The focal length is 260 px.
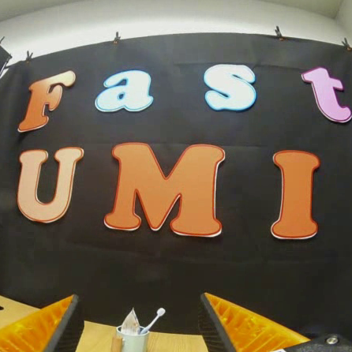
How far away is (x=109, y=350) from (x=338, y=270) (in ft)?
2.385

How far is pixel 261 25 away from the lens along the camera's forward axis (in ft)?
3.556

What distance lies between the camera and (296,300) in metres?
0.631

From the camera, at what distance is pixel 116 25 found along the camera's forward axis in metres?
1.262

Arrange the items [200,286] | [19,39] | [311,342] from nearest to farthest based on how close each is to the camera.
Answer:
[311,342], [200,286], [19,39]

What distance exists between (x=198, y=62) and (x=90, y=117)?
50.1cm

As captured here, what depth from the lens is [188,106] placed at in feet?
2.786

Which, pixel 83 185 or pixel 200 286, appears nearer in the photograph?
pixel 200 286

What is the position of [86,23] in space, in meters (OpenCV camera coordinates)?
(-0.525, -1.131, 1.273)

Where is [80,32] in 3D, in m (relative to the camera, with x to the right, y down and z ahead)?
(-0.541, -1.014, 1.229)

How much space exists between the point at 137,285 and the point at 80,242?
0.246 m

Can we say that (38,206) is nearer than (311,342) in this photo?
No

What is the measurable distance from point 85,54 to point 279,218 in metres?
1.138

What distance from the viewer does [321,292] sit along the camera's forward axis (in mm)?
621

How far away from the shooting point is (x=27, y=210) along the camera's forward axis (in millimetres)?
809

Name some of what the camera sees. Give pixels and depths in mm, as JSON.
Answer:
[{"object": "crumpled white toothpaste tube", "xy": [129, 322], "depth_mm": 458}]

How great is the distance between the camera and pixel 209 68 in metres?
0.896

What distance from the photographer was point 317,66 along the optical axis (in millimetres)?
838
